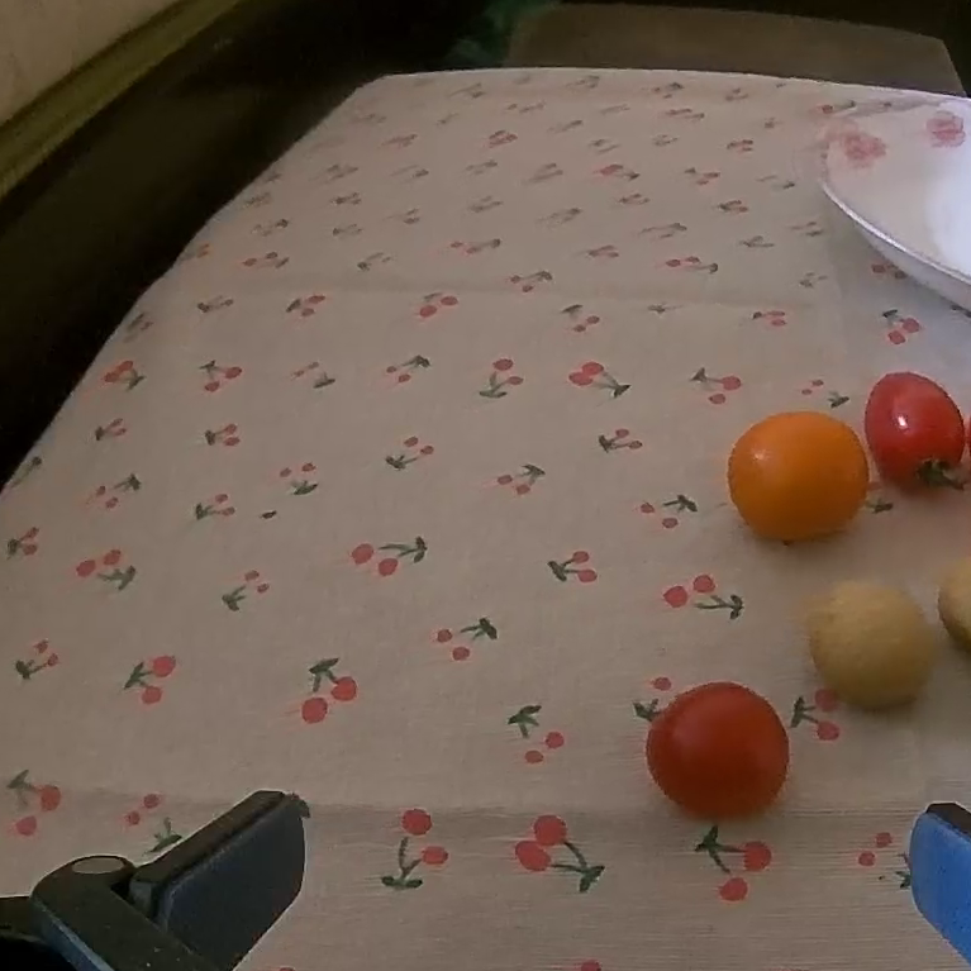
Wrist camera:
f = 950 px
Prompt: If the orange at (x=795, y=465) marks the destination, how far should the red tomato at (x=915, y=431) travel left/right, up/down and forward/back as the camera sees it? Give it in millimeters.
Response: left: 38; down: 12; back: 15

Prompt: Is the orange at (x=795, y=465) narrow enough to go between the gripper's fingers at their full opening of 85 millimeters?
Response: Yes

